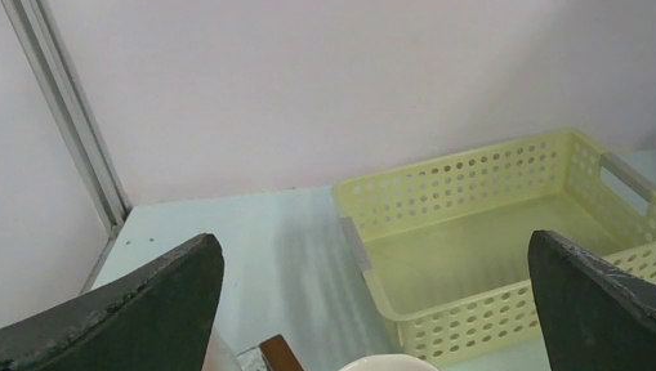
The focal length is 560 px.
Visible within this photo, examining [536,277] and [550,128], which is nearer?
[536,277]

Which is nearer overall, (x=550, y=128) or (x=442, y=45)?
(x=442, y=45)

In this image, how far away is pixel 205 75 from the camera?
2.256 ft

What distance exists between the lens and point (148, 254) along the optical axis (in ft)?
2.210

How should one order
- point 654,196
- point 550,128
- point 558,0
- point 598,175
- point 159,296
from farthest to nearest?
point 550,128
point 558,0
point 598,175
point 654,196
point 159,296

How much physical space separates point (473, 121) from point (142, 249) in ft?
1.442

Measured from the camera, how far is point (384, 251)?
612mm

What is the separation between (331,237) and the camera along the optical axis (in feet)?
2.135

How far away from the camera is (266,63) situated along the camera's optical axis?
67.7 cm

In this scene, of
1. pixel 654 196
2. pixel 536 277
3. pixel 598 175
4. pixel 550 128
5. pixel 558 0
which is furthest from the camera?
pixel 550 128

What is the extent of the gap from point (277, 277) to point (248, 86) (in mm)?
241

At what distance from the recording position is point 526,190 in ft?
2.117

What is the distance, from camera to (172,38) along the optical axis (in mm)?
665

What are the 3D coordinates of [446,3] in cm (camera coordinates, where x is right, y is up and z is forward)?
(13.8, 21.2, 62.9)

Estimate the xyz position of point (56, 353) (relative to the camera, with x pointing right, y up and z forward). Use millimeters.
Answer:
(-36, -23, 79)

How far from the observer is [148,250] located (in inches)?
26.77

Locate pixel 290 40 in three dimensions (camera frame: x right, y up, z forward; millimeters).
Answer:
(-43, 172, 660)

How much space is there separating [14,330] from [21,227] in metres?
0.593

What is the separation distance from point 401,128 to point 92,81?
385mm

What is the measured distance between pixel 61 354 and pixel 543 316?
105mm

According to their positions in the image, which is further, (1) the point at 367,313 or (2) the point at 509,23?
(2) the point at 509,23

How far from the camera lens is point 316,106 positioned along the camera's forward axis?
2.307 feet

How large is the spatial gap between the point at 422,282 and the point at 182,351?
464 millimetres
